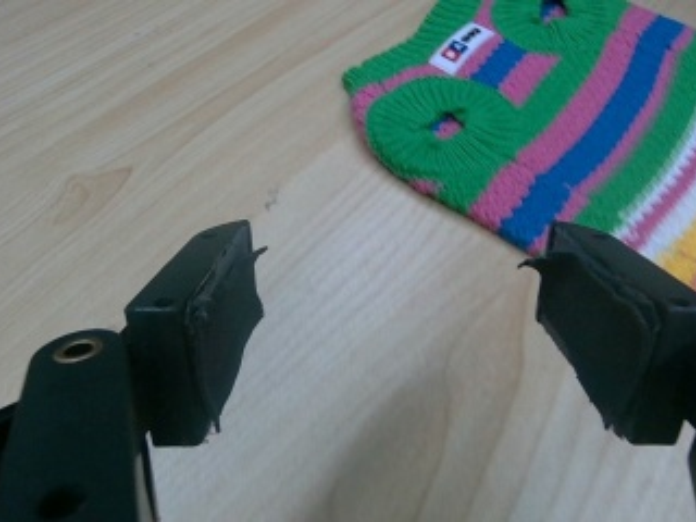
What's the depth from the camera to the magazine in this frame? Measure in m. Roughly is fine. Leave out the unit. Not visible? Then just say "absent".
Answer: absent
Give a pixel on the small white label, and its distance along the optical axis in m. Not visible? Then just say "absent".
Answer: [462, 46], 0.23 m
